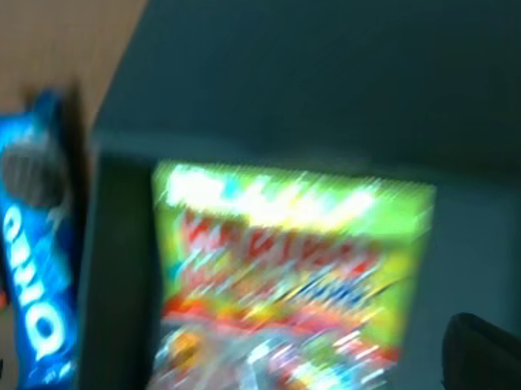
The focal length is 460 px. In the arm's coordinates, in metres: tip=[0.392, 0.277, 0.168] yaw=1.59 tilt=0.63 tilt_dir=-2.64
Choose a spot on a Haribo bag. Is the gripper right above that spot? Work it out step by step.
Haribo bag: pixel (280, 301)
Where the gripper would land: (307, 285)
Error right in the picture: about -0.014 m
Error up in the picture: about -0.009 m
Picture right, in the arm's axes = (cos(yaw), sin(yaw)) = (cos(1.59), sin(1.59)) = (-0.019, 1.000)
Picture up, in the arm's axes = (-sin(yaw), cos(yaw)) = (-1.000, -0.019)
Move = error right * picture right + error up * picture up = -0.014 * (-0.019, 1.000) + (-0.009) * (-1.000, -0.019) = (0.009, -0.014) m
Goal = tip + move = (0.392, 0.277) + (0.009, -0.014) = (0.401, 0.263) m
Length of the move = sqrt(0.009^2 + (-0.014)^2) = 0.017 m
Lined up (within 0.02 m)? 0.017 < 0.02, so yes
